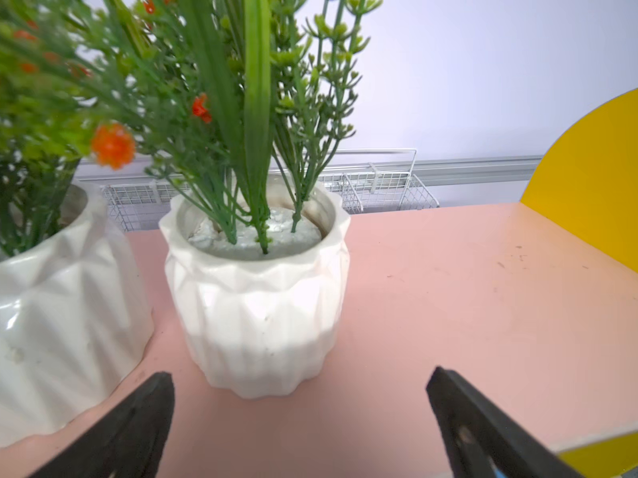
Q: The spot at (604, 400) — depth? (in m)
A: 0.154 m
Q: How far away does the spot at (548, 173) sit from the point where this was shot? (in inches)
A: 11.6 in
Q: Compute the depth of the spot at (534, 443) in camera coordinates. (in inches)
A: 2.7 in
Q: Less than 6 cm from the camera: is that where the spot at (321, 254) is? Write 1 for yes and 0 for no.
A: 0
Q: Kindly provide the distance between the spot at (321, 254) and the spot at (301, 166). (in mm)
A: 36 mm
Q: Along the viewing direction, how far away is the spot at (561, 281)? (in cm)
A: 22.7 cm
